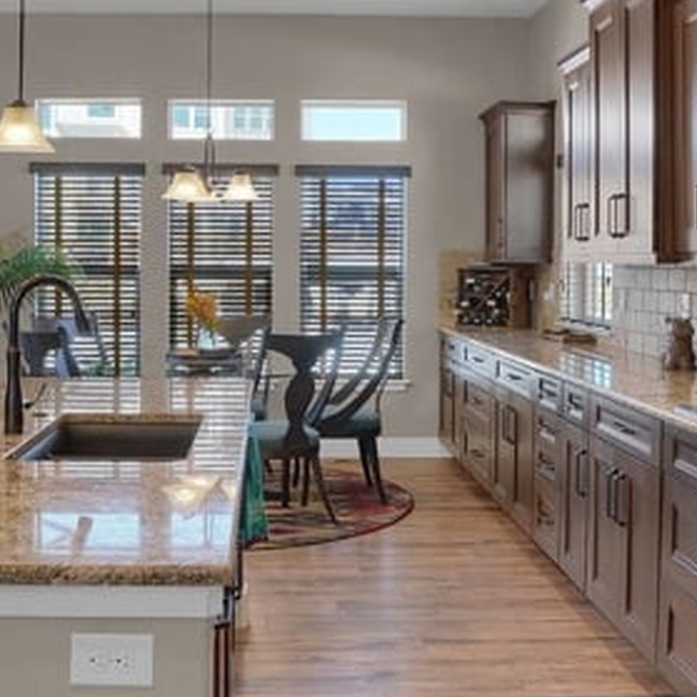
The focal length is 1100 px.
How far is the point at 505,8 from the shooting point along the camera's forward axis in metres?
7.19

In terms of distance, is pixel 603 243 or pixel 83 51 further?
pixel 83 51

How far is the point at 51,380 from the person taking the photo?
4.06 metres

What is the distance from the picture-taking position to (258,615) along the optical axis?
4.28m

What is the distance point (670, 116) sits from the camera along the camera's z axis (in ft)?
13.5

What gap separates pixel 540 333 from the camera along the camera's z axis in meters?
6.95

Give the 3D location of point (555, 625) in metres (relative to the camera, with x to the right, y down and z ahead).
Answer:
(0.77, 1.03, 4.23)

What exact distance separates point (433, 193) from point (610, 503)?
13.0 feet

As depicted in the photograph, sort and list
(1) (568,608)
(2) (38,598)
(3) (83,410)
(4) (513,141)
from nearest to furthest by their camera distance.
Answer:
(2) (38,598) → (3) (83,410) → (1) (568,608) → (4) (513,141)

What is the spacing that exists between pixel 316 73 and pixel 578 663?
186 inches

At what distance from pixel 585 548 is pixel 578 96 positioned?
2272mm

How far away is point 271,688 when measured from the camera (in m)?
3.58

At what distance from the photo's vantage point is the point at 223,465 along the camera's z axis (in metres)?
2.44

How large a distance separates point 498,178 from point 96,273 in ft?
9.13

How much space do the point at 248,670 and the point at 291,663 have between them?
0.16 meters

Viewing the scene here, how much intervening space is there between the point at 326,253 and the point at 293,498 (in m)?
1.91

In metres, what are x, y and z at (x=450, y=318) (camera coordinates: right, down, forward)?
(0.70, -0.21, 7.56)

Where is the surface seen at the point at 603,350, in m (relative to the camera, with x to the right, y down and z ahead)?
(1.28, 0.00, 5.61)

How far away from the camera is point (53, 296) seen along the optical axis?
767 centimetres

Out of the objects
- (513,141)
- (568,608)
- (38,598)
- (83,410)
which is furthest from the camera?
(513,141)

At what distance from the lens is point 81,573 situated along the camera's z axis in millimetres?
1645

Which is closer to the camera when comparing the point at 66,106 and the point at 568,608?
the point at 568,608

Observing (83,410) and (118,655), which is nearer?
(118,655)
